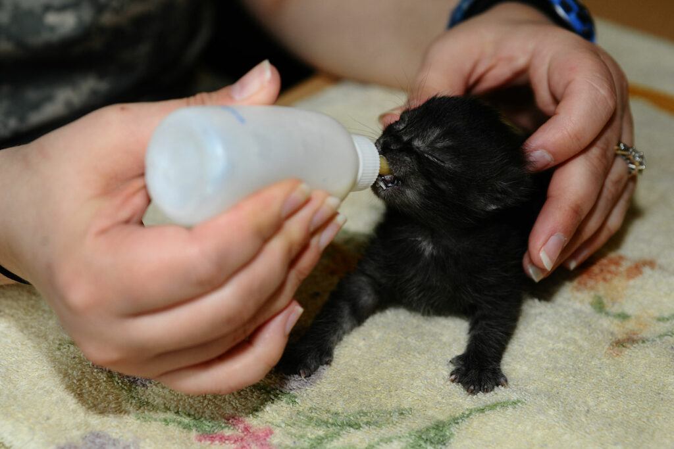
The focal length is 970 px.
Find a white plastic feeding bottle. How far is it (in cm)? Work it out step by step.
Pixel: (250, 156)
Endpoints: (147, 166), (375, 148)
Size in the image = √((375 − 147)² + (166 − 148)²) = 229 px
Physical size ≈ 8.1 cm
Depth = focal length × physical size ÷ size in the image = 970 × 8.1 ÷ 229 = 34.3 cm
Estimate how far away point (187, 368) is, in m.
0.377
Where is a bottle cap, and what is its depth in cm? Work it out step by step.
Pixel: (366, 162)
Endpoints: (364, 136), (366, 188)
Size in the image = √((366 − 364)² + (188 − 136)²) = 52 px
Physical size ≈ 2.1 cm
Depth = focal length × physical size ÷ size in the image = 970 × 2.1 ÷ 52 = 39.2 cm
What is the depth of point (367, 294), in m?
0.482
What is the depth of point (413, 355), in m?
0.447
